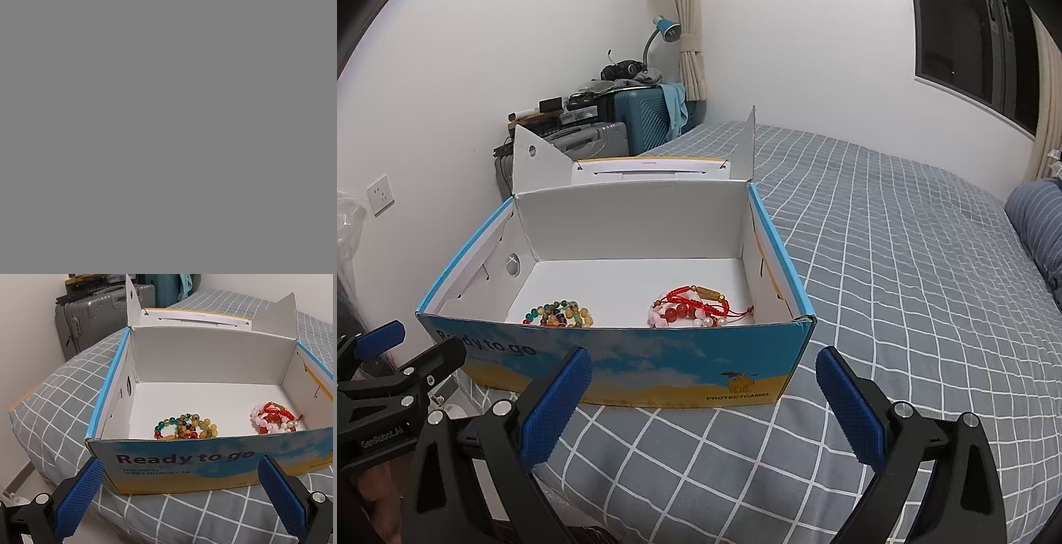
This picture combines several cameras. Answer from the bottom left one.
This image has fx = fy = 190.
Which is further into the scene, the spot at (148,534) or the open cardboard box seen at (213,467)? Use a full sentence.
Depth comparison of the spot at (148,534) and the open cardboard box seen at (213,467): the farther is the spot at (148,534).

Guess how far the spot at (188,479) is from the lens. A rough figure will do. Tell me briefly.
Measured from the camera, the spot at (188,479) is 0.19m away.

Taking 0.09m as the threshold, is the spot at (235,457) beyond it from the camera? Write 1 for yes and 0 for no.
1

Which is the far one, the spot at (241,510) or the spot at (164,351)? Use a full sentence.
Looking at the spot at (241,510) and the spot at (164,351), the one further back is the spot at (164,351).

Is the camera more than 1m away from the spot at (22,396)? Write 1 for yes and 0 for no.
0

